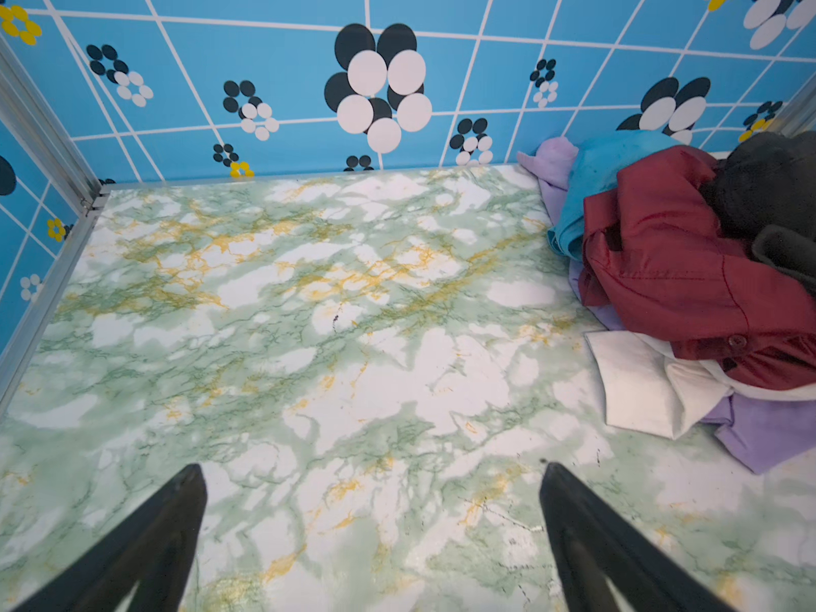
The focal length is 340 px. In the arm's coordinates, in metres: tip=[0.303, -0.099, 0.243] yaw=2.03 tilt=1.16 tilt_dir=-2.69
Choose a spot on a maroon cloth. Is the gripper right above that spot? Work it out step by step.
Maroon cloth: at (688, 291)
Going straight down, the gripper lands at: (354, 553)
Error right in the image ~ 0.301 m
Error up in the image ~ 0.174 m
Image right, in the arm's axes = (cos(yaw), sin(yaw)) = (cos(2.03), sin(2.03)) = (-0.443, 0.896)
Image up, in the arm's axes = (-sin(yaw), cos(yaw)) = (-0.896, -0.443)
Move = error right * image right + error up * image up = 0.301 * (-0.443, 0.896) + 0.174 * (-0.896, -0.443) = (-0.289, 0.193) m
New position = tip + move = (0.303, -0.099) + (-0.289, 0.193) = (0.014, 0.094) m
Distance to move = sqrt((-0.289)**2 + 0.193**2) = 0.348 m
Lined up (within 0.02 m)? 0.348 >= 0.02, so no
